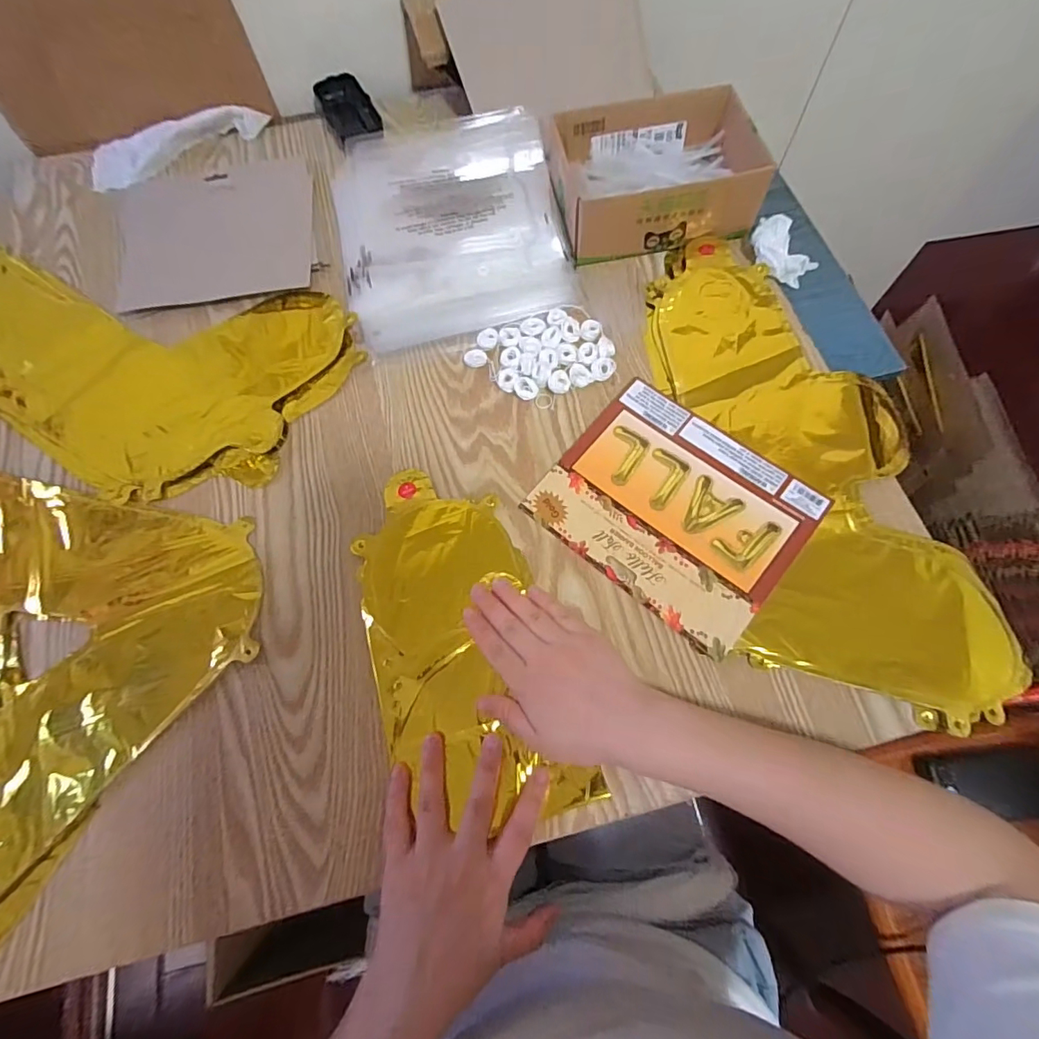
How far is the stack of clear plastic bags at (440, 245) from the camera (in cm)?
53.4
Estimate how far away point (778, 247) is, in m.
0.485
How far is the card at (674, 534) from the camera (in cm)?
40.9
